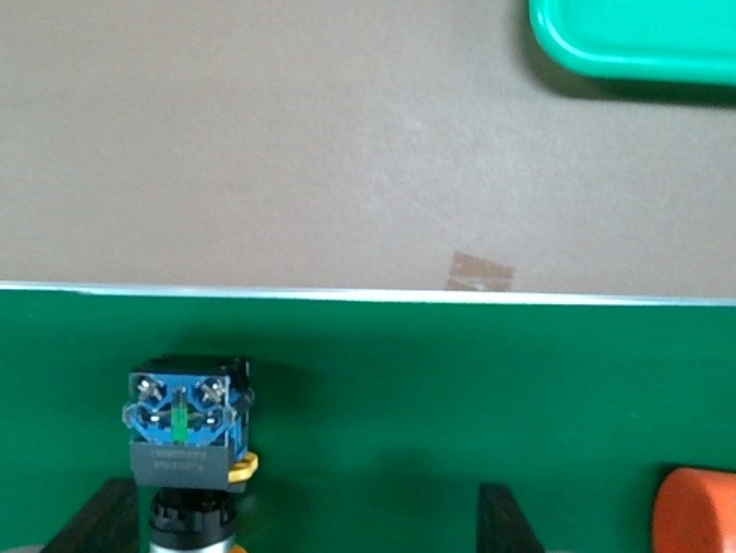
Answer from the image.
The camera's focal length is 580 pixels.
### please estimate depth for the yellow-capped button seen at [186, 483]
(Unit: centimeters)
17.6 centimeters.

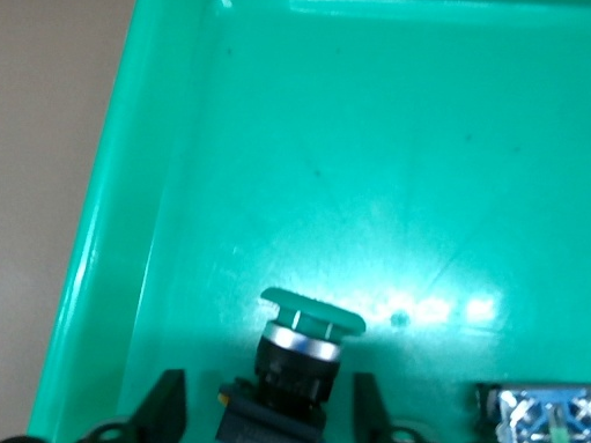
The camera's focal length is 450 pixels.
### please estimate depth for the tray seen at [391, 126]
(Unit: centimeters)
19.5 centimeters.

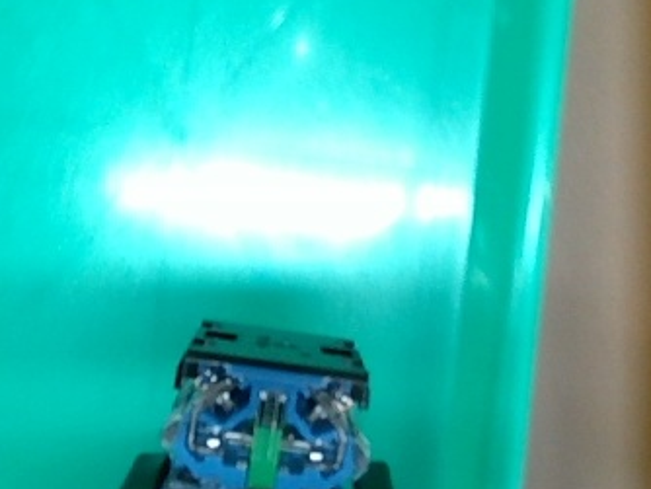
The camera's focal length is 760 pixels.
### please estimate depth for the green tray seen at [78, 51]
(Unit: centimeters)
26.1 centimeters.

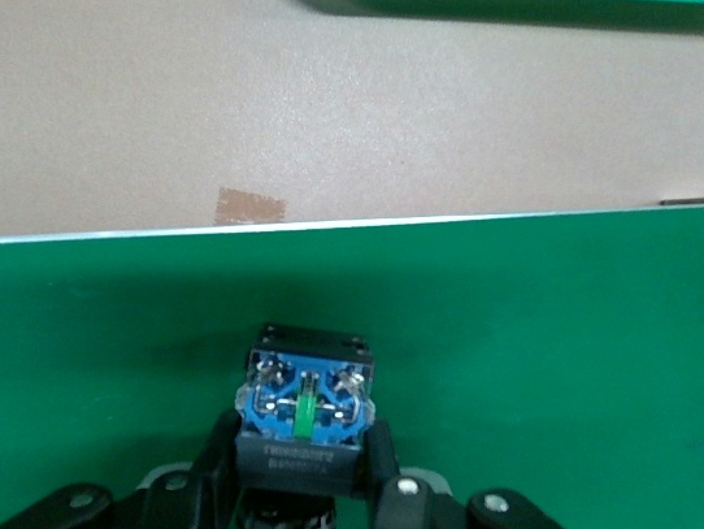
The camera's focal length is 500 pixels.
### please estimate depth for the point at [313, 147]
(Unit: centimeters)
21.8 centimeters.

